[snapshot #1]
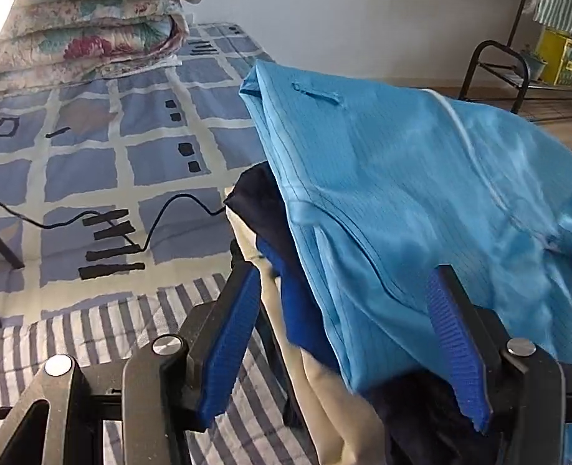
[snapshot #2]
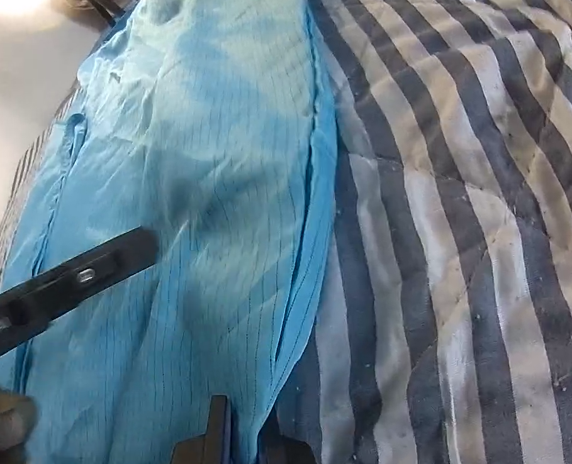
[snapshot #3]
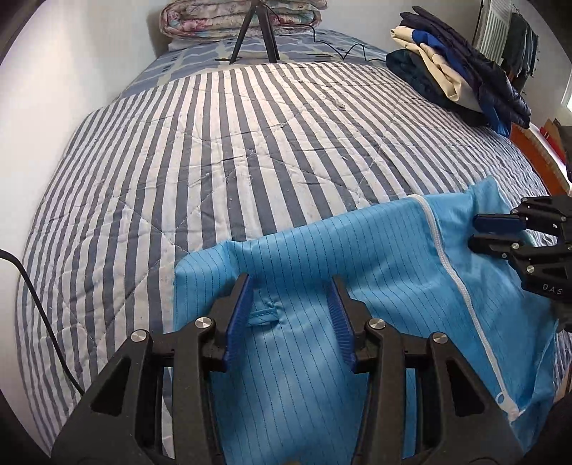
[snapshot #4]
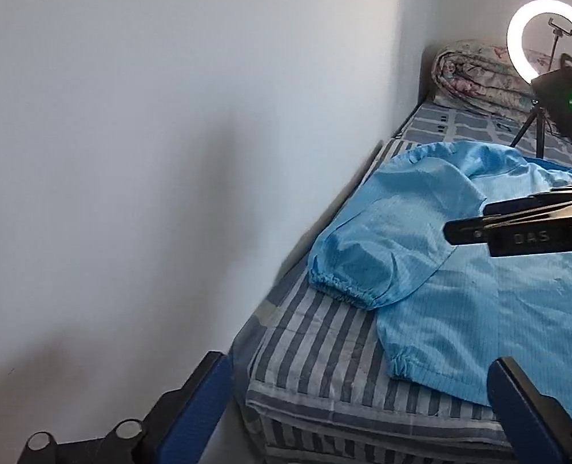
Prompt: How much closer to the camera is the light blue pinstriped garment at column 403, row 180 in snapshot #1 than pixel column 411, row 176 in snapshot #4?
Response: 38.7 centimetres.

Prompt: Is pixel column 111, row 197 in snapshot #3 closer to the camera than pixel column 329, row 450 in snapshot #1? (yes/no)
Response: Yes.

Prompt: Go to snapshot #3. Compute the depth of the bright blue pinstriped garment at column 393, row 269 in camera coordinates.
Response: Approximately 11.2 centimetres.

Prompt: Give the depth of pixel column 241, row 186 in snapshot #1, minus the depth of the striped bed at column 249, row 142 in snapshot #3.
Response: 6.5 centimetres.

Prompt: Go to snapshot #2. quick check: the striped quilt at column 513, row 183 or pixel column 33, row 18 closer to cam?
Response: The striped quilt at column 513, row 183.

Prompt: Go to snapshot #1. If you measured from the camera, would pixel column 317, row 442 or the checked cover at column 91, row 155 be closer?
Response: Pixel column 317, row 442.

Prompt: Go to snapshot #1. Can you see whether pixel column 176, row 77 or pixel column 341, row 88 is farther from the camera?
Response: Pixel column 176, row 77.

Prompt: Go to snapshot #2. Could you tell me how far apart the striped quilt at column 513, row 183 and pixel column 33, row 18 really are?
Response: Approximately 142.1 centimetres.

